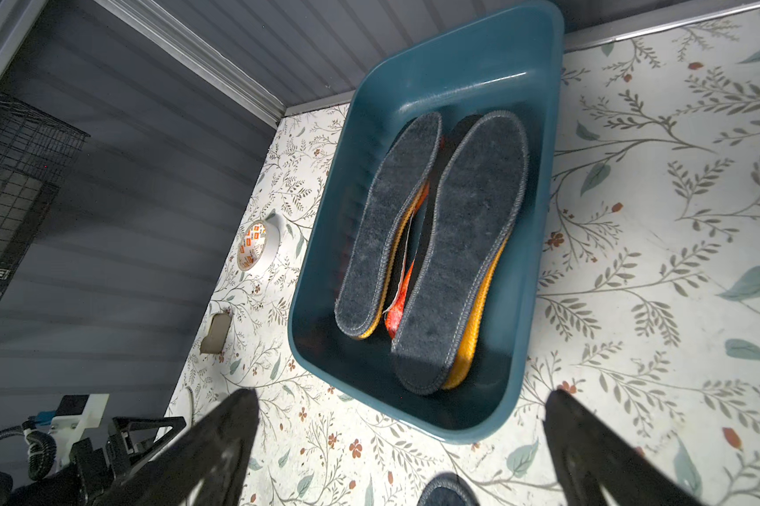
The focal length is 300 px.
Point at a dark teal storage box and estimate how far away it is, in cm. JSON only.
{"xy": [490, 66], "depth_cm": 32.4}
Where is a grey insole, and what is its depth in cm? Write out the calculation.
Pixel: (484, 176)
Endpoints: (410, 390), (508, 111)
Size in the image = sqrt((508 - 410)**2 + (390 - 111)**2) = 296 px
Actual size ~ 26.0 cm
Distance = focal length * actual size / size in the image = 300 * 26.0 / 296 = 26.4 cm
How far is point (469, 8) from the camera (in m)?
0.341
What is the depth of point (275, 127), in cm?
73.8
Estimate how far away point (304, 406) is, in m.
0.368
